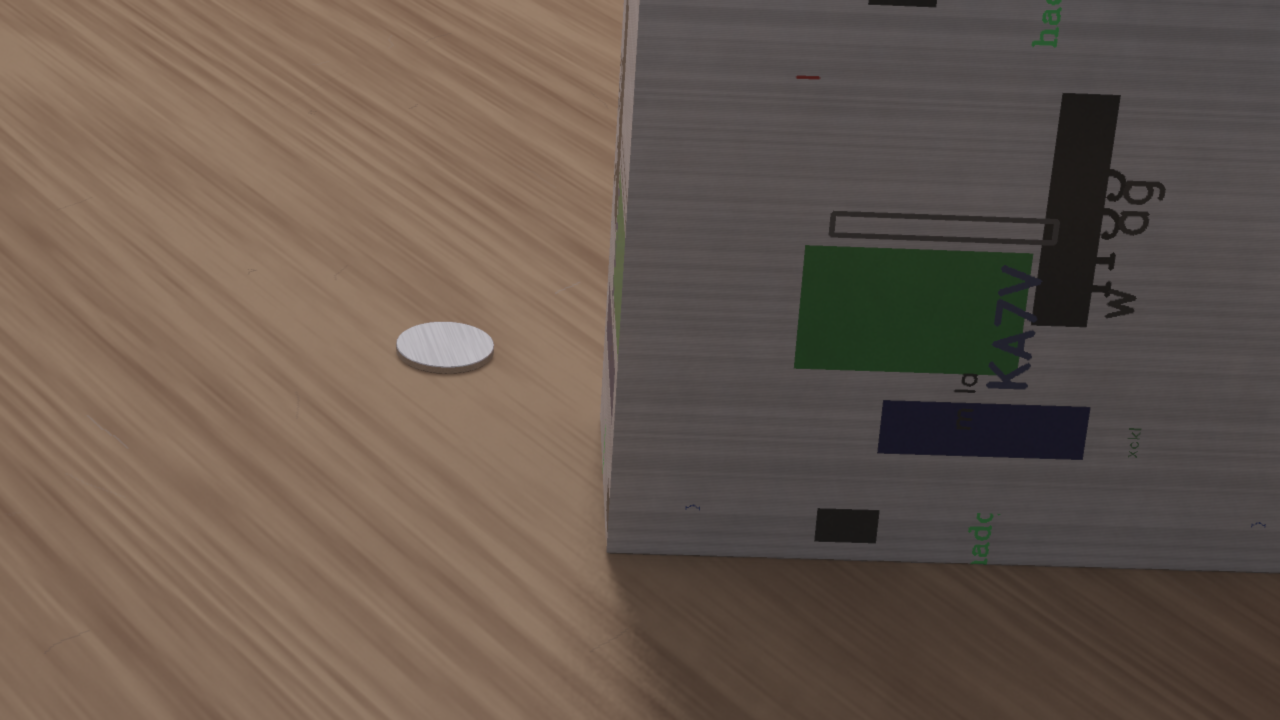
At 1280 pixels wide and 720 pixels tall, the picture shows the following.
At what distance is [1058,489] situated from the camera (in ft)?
1.944

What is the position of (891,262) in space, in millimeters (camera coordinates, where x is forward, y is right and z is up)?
(566, 51, 20)

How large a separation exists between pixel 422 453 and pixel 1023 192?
15.5 cm

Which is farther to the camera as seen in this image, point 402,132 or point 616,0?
point 616,0

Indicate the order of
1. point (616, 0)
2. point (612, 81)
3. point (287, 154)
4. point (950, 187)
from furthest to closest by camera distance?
1. point (616, 0)
2. point (612, 81)
3. point (287, 154)
4. point (950, 187)

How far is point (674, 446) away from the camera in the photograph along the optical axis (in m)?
0.584

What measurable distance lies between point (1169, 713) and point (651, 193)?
146mm

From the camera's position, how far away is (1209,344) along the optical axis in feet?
1.895

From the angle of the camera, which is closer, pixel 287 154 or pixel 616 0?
pixel 287 154

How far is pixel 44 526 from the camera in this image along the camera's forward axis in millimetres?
594

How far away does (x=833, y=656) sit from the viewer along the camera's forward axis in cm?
56.7

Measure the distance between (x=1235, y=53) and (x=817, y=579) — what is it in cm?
14.0

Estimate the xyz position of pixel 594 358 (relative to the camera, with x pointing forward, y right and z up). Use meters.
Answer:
(0.676, -0.011, 0.000)

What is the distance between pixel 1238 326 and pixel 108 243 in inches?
11.69

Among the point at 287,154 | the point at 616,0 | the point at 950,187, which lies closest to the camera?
the point at 950,187

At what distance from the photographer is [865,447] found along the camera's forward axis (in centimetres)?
58.6

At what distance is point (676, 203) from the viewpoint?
558mm

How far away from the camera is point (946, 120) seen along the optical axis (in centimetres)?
55.2

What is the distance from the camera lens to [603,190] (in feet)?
2.506

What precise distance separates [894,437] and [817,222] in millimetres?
53

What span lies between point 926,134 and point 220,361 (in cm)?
19.7

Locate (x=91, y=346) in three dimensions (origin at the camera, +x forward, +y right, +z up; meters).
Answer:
(0.667, -0.131, 0.003)

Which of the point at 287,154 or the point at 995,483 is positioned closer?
the point at 995,483
